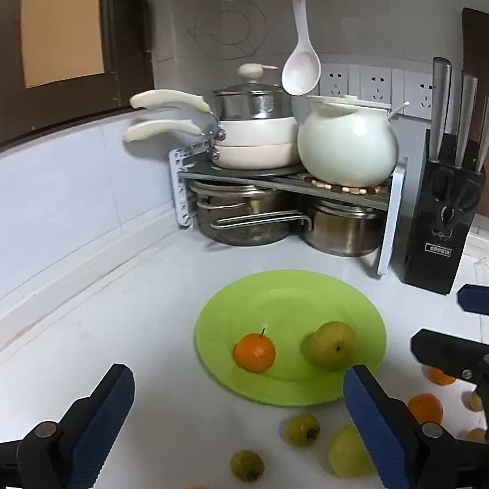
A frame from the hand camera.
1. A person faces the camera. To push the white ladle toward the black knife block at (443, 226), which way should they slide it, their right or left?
left
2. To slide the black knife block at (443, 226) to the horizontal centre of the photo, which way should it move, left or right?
left
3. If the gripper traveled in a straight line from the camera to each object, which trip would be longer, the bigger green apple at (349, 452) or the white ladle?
the white ladle
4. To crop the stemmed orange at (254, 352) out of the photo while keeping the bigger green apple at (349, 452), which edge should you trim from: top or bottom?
top
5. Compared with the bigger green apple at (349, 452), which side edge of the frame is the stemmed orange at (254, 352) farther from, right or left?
right
